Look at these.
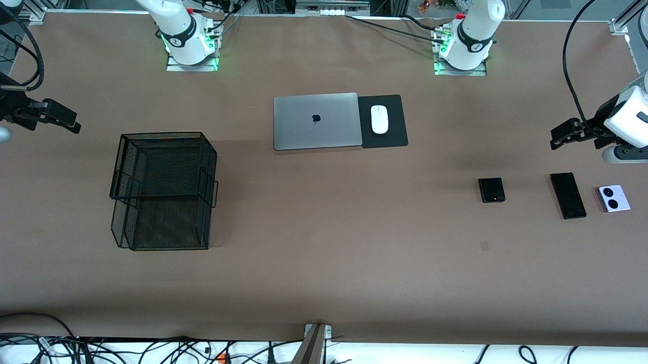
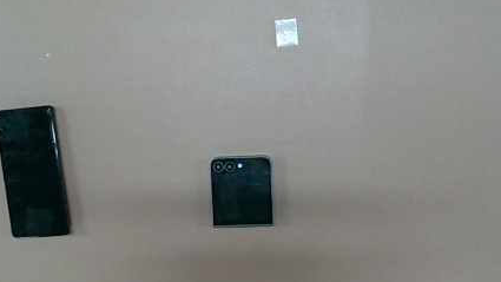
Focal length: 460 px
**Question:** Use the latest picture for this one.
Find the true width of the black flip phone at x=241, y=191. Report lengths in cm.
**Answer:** 7.1

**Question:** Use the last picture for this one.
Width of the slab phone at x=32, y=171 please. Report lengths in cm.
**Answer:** 7.4

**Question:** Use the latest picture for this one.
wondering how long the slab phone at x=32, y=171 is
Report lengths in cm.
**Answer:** 15.6

